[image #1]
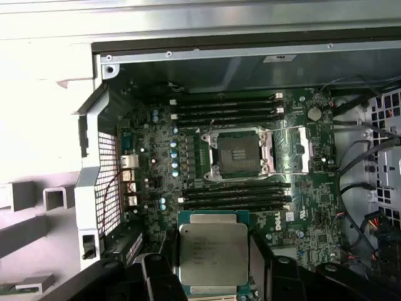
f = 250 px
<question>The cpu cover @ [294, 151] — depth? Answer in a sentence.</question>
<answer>Relative to the camera, the cpu cover @ [294, 151] sits at a depth of 358 mm.</answer>
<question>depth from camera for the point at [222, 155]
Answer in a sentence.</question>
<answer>The camera's distance to the point at [222, 155] comes out to 352 mm.</answer>
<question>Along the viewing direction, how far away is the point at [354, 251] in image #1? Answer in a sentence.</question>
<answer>Looking through the camera, the point at [354, 251] in image #1 is about 359 mm away.</answer>
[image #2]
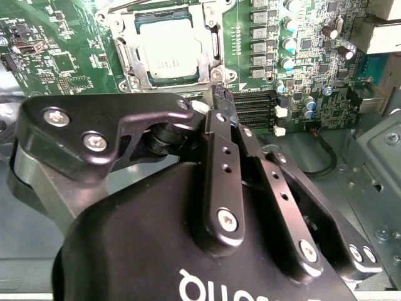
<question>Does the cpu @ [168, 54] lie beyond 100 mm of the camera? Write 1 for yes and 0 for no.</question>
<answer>1</answer>
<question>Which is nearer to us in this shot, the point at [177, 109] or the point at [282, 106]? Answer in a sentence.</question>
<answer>The nearer to the camera, of the point at [177, 109] and the point at [282, 106], is the point at [177, 109].</answer>
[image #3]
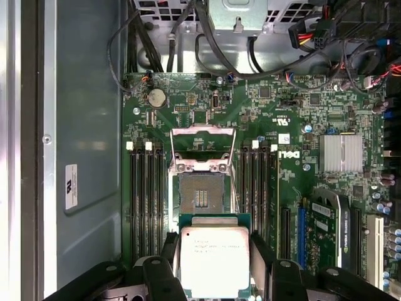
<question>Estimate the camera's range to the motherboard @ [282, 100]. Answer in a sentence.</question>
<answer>In camera coordinates, the motherboard @ [282, 100] has a depth of 283 mm.</answer>
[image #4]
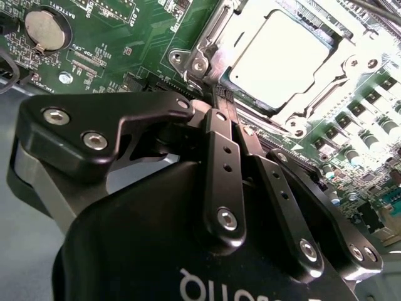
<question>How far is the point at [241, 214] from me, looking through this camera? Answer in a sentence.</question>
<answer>The point at [241, 214] has a depth from the camera of 74 mm.</answer>
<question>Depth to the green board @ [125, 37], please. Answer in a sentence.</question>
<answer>The green board @ [125, 37] appears at a camera distance of 135 mm.</answer>
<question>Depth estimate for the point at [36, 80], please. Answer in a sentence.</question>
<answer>Seen from the camera, the point at [36, 80] lies at a depth of 152 mm.</answer>
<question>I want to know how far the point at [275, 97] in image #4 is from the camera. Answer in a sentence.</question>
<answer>The scene depth at the point at [275, 97] in image #4 is 145 mm.</answer>
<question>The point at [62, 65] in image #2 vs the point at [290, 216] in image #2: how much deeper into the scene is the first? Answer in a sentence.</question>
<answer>The front-to-back separation from the point at [290, 216] in image #2 back to the point at [62, 65] in image #2 is 126 mm.</answer>
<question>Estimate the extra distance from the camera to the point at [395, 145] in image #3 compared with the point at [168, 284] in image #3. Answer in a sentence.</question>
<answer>The offset in depth of the point at [395, 145] in image #3 relative to the point at [168, 284] in image #3 is 184 mm.</answer>
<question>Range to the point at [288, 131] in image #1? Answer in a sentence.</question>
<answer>From where the picture was taken, the point at [288, 131] in image #1 is about 358 mm away.</answer>
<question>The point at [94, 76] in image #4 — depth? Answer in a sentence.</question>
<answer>Relative to the camera, the point at [94, 76] in image #4 sits at a depth of 149 mm.</answer>
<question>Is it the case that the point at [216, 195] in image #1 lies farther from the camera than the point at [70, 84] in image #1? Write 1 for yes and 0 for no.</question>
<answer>1</answer>
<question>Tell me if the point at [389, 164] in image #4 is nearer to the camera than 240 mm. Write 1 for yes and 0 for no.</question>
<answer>1</answer>
